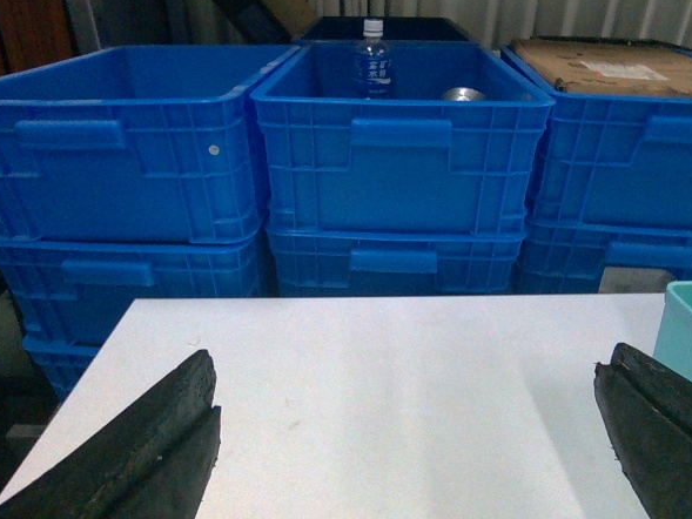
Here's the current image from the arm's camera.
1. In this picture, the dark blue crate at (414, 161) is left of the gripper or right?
right
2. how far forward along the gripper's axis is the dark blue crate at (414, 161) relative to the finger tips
41.5 cm
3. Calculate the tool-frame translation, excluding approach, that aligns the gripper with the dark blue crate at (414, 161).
right by 4.0 cm and down by 11.0 cm
